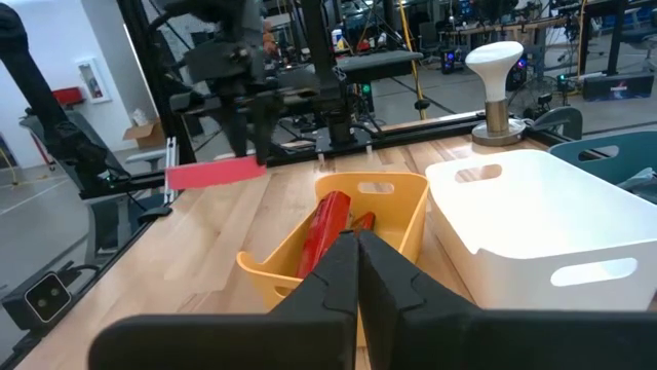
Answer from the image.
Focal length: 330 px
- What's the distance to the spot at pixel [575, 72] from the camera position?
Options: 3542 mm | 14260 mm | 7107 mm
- 3542 mm
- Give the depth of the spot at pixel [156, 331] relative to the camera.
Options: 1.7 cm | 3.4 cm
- 3.4 cm
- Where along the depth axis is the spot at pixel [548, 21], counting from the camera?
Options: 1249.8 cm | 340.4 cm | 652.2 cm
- 340.4 cm
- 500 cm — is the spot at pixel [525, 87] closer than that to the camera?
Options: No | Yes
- Yes
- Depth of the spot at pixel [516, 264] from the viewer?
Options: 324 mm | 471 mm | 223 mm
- 223 mm
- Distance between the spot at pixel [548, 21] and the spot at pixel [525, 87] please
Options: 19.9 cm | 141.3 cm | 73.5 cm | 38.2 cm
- 73.5 cm
